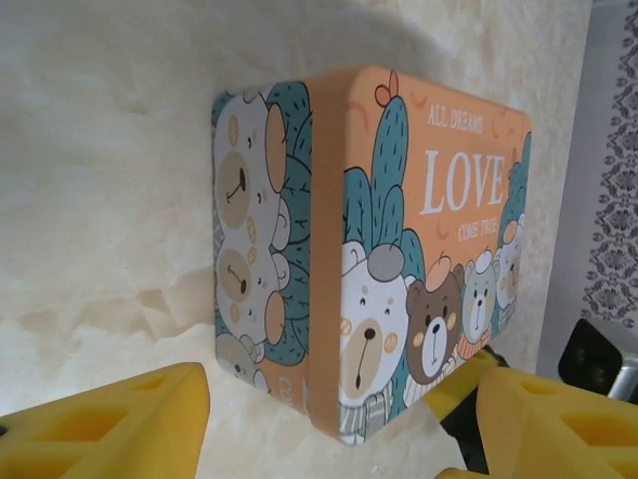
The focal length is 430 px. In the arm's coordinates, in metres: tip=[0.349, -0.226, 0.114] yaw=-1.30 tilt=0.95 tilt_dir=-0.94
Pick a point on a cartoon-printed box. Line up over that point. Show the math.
Cartoon-printed box: at (372, 183)
Spot straight below the gripper: (127, 297)
Gap right in the picture ≈ 0.045 m
Gap up in the picture ≈ 0.043 m
Picture right, in the arm's axes = (cos(yaw), sin(yaw)) = (cos(-1.30), sin(-1.30)) = (0.267, -0.964)
Picture up, in the arm's axes = (-sin(yaw), cos(yaw)) = (0.964, 0.267)
Move = gap right × picture right + gap up × picture up = 0.045 × (0.267, -0.964) + 0.043 × (0.964, 0.267) = (0.053, -0.032) m
Target = tip + move = (0.349, -0.226) + (0.053, -0.032) = (0.402, -0.258) m
Length of the move = √(0.053² + (-0.032)²) = 0.062 m
Lined up to begin with (within 0.02 m)? 0.062 ≥ 0.02, so no
